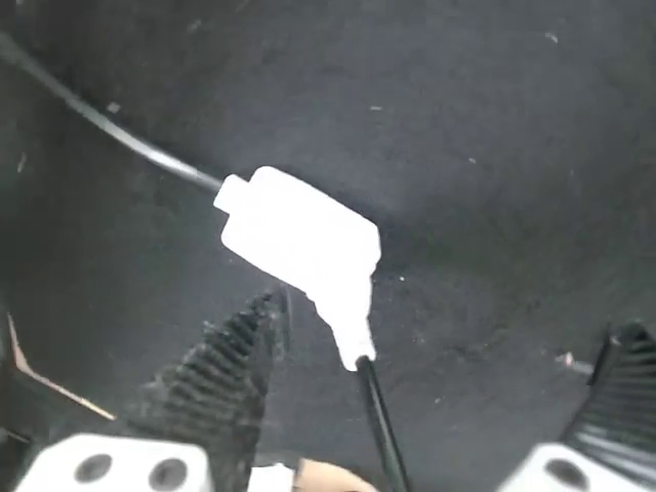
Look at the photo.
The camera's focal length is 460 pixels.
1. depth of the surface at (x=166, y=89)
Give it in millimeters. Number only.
148
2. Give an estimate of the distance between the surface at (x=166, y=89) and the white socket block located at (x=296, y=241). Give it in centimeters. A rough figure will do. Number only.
6
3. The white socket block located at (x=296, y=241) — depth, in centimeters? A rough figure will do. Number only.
16
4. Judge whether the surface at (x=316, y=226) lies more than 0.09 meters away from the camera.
yes
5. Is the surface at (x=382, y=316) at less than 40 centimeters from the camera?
yes
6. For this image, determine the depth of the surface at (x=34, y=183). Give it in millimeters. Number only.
168
